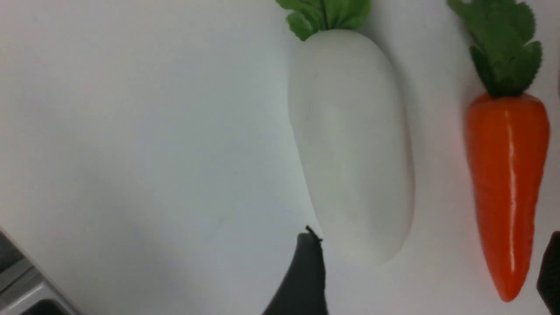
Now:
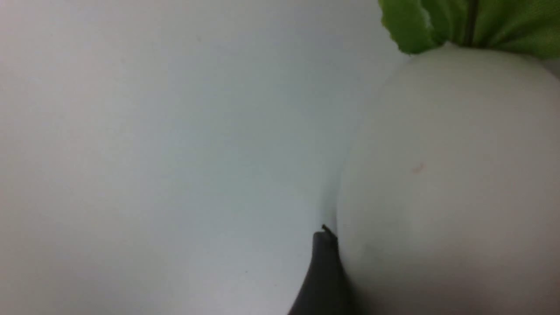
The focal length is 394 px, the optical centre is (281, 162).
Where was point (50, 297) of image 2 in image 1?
[99, 201]
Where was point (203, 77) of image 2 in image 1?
[209, 51]
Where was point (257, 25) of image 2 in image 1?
[238, 25]
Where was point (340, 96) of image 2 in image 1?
[280, 62]
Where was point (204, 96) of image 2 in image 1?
[210, 61]
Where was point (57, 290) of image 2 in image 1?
[105, 194]
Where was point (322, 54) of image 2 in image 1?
[270, 41]
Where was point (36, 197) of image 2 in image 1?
[100, 127]
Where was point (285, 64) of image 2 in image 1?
[252, 45]
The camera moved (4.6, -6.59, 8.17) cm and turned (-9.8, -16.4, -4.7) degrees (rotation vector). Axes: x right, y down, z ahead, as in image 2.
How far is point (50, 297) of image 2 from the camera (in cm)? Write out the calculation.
Match in image 1: (99, 201)
Lens distortion: small
Without the rotation = (99, 201) rotated by (9.8, 16.4, 4.7) degrees = (223, 123)
Shift in y = 123 - 297 = -174 px
Pixels from centre = 123 - 162 = -39 px
Depth = (focal length * move down - pixels from centre * move ahead) / shift = (394 * (-6.59) - (-39) * 8.17) / (-174) = (-2596.46 - (-318.63)) / (-174) = -2277.83 / (-174) = 13.1 cm
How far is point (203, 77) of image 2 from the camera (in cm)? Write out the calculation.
Match in image 1: (209, 51)
Lens distortion: small
Without the rotation = (209, 51) rotated by (9.8, 16.4, 4.7) degrees = (335, -27)
Shift in x = 335 - 203 = 132 px
Pixels from centre = 335 - 281 = 54 px
Depth = (focal length * move right - pixels from centre * move ahead) / shift = (394 * 4.6 - 54 * 8.17) / 132 = (1812.4 - 441.18) / 132 = 1371.22 / 132 = 10.4 cm
